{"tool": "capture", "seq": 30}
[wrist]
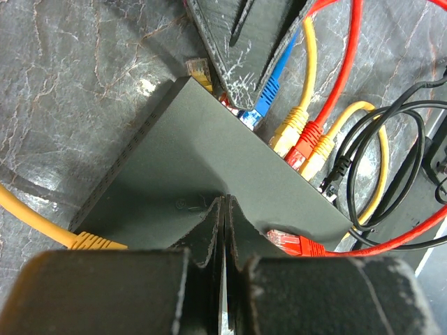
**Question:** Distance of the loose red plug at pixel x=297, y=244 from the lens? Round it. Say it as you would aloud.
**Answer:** Seventeen centimetres

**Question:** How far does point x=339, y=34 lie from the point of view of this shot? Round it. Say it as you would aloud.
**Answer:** Twenty-one centimetres

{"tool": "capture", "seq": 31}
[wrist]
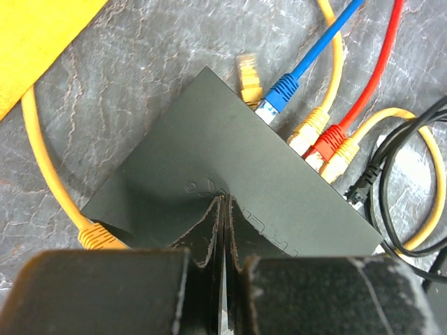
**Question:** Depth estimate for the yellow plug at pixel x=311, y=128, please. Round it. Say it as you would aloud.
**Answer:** Seventeen centimetres

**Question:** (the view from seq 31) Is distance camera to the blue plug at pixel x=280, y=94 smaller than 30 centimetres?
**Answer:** Yes

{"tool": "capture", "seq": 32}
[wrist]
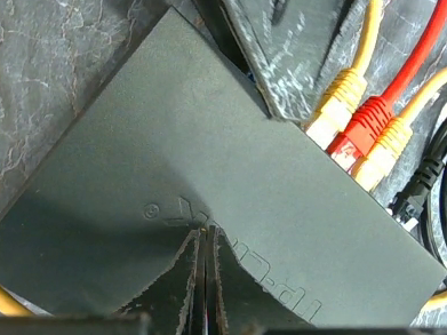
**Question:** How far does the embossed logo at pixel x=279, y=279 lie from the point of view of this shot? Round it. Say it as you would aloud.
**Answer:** Seventeen centimetres

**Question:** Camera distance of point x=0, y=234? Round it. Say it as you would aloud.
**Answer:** Thirteen centimetres

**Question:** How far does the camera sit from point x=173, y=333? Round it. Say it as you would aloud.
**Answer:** Seven centimetres

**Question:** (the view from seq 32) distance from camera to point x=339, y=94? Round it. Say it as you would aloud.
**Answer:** Seventeen centimetres

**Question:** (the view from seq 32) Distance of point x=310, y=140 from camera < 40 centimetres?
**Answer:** Yes

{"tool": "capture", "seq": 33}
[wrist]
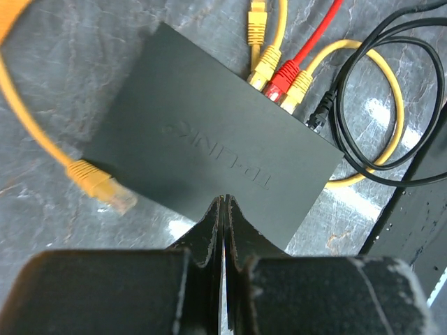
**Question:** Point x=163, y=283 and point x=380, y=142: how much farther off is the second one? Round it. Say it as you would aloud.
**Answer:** Twenty-three centimetres

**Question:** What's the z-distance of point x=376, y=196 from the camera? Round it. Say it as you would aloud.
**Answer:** Twenty-seven centimetres

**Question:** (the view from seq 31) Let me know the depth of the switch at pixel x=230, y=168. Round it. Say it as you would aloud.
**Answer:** Fifteen centimetres

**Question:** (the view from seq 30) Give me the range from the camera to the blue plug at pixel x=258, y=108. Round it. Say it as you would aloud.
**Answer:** Fifteen centimetres

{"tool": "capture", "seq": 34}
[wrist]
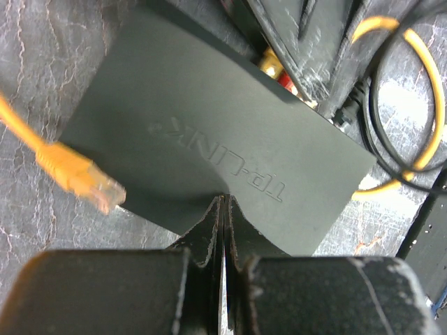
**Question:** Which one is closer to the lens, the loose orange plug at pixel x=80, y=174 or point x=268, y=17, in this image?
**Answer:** Point x=268, y=17

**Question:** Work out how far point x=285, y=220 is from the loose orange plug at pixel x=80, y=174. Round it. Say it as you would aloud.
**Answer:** Eleven centimetres

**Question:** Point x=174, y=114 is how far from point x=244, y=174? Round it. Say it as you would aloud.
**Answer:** Five centimetres

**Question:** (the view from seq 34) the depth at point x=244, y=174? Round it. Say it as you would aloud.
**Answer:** Fifteen centimetres

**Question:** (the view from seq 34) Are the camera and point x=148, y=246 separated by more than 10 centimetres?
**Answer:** Yes

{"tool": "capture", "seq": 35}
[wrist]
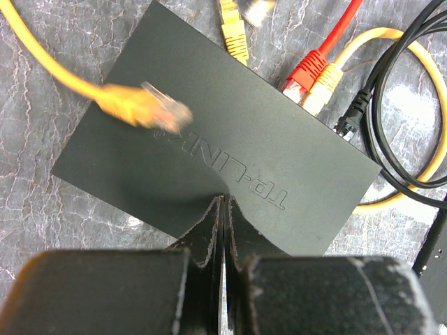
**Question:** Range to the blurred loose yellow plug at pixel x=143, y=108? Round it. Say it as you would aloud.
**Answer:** Thirteen centimetres

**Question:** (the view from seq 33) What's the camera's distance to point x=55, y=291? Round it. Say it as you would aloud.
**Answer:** Three centimetres

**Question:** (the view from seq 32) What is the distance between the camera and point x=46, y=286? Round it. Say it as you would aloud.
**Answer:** Fourteen centimetres

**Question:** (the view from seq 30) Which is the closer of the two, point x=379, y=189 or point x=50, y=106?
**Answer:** Point x=50, y=106

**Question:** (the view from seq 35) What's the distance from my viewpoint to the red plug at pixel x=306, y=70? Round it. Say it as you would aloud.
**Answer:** Sixteen centimetres

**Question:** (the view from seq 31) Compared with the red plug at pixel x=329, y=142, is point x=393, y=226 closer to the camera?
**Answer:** No

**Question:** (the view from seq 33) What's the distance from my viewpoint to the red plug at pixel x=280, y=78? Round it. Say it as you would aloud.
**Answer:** Nineteen centimetres

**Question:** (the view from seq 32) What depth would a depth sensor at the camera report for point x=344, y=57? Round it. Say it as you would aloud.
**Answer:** Twenty centimetres

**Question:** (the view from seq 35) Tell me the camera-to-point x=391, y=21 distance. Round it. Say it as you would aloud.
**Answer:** Twenty centimetres

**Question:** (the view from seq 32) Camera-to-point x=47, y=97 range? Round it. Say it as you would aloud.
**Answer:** Fifteen centimetres

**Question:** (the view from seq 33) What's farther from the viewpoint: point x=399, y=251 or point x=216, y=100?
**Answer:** Point x=399, y=251

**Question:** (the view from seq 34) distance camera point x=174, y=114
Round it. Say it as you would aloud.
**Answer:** Fourteen centimetres

